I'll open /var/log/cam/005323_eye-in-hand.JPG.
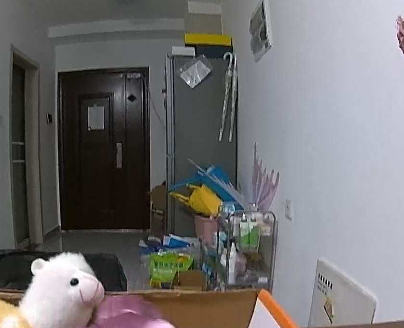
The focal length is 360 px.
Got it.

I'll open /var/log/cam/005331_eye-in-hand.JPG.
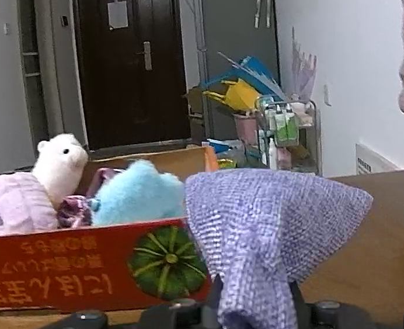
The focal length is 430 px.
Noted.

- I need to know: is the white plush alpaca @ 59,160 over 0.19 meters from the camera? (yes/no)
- yes
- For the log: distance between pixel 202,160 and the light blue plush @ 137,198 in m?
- Around 0.17 meters, point to point.
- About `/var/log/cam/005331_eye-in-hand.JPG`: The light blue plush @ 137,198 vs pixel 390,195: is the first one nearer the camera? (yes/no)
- yes
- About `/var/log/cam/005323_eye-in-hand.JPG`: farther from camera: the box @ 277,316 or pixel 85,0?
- Pixel 85,0 is farther.
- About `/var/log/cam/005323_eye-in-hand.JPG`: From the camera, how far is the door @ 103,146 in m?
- Looks like 4.44 meters.
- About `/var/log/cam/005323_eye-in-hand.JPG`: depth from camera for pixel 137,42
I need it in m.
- I'd say 4.40 meters.
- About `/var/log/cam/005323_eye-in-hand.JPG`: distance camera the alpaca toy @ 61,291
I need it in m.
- I'd estimate 0.24 meters.
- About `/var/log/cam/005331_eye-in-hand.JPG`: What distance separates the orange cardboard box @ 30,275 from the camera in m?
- 0.30 meters, roughly.
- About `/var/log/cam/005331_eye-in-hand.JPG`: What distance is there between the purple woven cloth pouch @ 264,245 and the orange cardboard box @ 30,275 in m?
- Roughly 0.25 meters.
